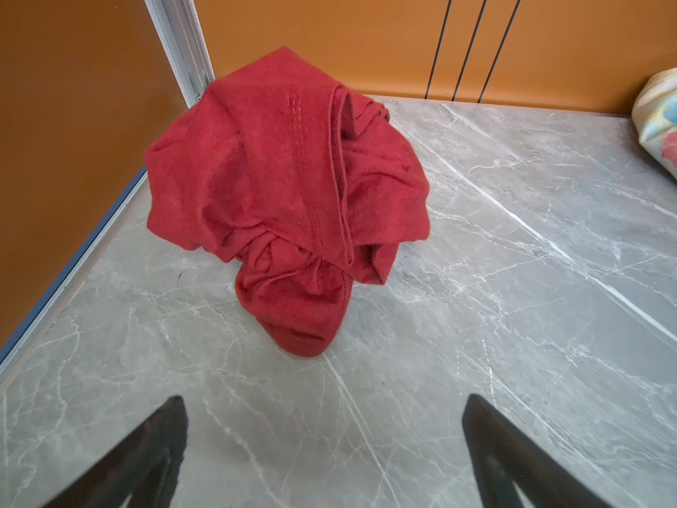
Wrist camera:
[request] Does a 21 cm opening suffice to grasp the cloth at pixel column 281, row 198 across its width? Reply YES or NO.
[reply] YES.
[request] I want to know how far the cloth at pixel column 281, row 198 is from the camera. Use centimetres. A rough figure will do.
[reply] 15
